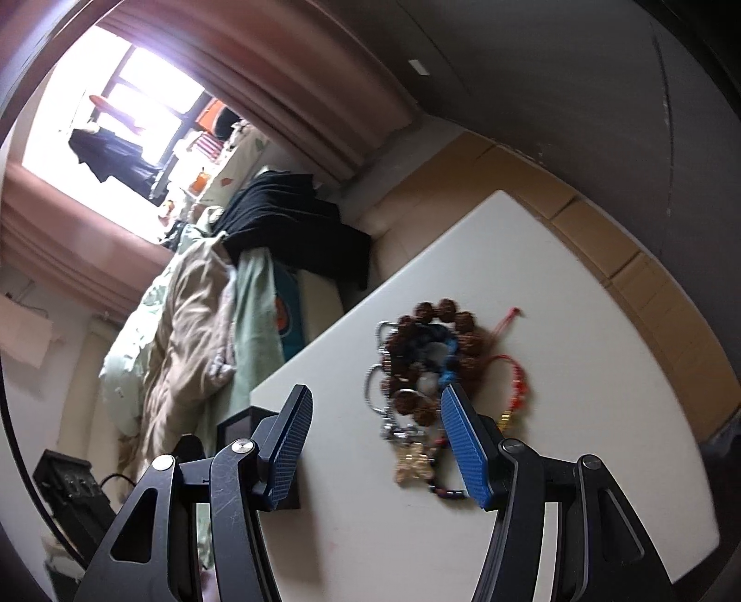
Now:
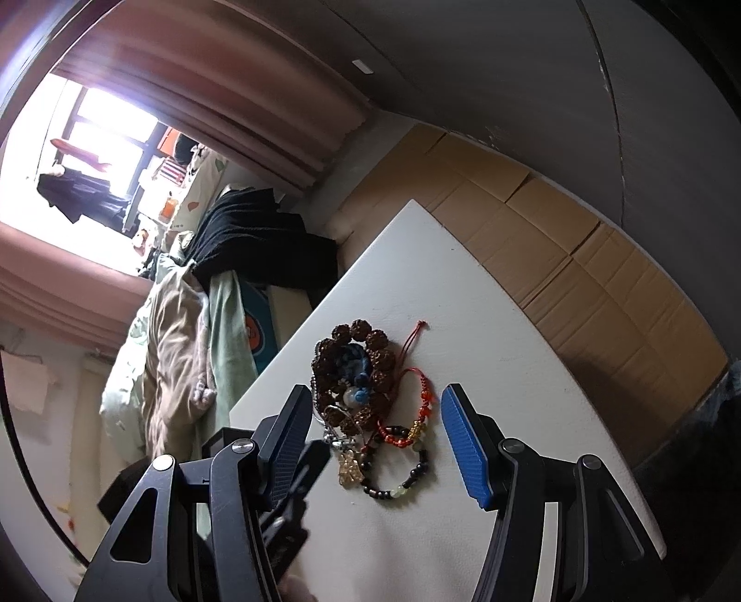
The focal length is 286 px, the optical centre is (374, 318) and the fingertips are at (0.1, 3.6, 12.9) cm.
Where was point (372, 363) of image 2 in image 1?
[461, 346]
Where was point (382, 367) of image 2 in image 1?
[471, 352]
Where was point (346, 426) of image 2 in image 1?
[422, 414]
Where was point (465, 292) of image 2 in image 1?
[561, 284]
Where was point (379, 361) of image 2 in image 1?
[470, 344]
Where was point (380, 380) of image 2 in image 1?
[471, 365]
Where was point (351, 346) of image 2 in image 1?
[433, 326]
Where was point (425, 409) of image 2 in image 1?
[517, 399]
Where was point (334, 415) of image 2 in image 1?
[408, 401]
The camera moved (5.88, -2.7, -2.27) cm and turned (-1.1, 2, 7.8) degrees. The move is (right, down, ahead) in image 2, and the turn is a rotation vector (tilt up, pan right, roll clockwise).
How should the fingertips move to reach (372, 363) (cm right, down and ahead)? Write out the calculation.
Same point in image 1: (461, 346)
Lens distortion: small
Without the rotation = (461, 346) rotated by (1.1, -2, -7.8) degrees = (453, 329)
Disparity in x = 453 - 372 = 81 px
Pixels from centre = 453 - 374 = 79 px
Depth = (focal length × move right - pixels from centre × move ahead) / disparity = (286 × 5.88 - 79 × (-2.27)) / 81 = (1681.68 - (-179.33)) / 81 = 1861.01 / 81 = 23.0 cm
Right of the camera = (x - centre x) × depth / focal length = (372 - 374) × 23.0 / 286 = -0.2 cm
Down from the camera = (y - centre y) × depth / focal length = (363 - 318) × 23.0 / 286 = 3.6 cm
From the fingertips = (right, down, depth) - fingertips = (-0.2, 3.6, 23.0) - (0.1, 3.6, 12.9) = (-0.3, 0.0, 10.1) cm
If I closed now, would that point be between the fingertips? no
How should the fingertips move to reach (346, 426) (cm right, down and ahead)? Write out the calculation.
Same point in image 1: (422, 414)
Lens distortion: small
Without the rotation = (422, 414) rotated by (1.1, -2, -7.8) degrees = (424, 401)
Disparity in x = 424 - 346 = 78 px
Pixels from centre = 424 - 374 = 50 px
Depth = (focal length × move right - pixels from centre × move ahead) / disparity = (286 × 5.88 - 50 × (-2.27)) / 78 = (1681.68 - (-113.5)) / 78 = 1795.18 / 78 = 23.0 cm
Right of the camera ≈ -2.4 cm
Down from the camera ≈ 9.1 cm
From the fingertips = (right, down, depth) - fingertips = (-2.4, 9.1, 23.0) - (0.1, 3.6, 12.9) = (-2.5, 5.5, 10.1) cm
If I closed now, would that point be between the fingertips? no
